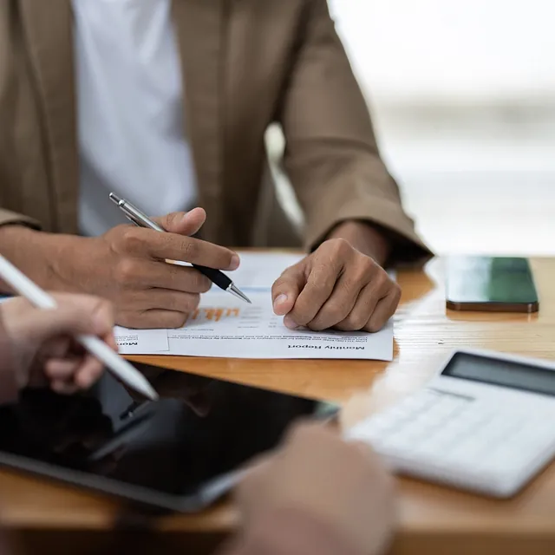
depth of the silver ballpoint pen @ (156,227): 36.8 inches
distance from the silver ballpoint pen @ (156,227) to the smartphone @ (490,284): 11.1 inches
viewer distance to the smartphone @ (490,284): 40.5 inches
additional distance the surface at (103,96) beyond the surface at (136,336): 12.9 inches
the surface at (465,266) camera range: 43.0 inches
camera-to-surface at (26,179) distance: 48.1 inches
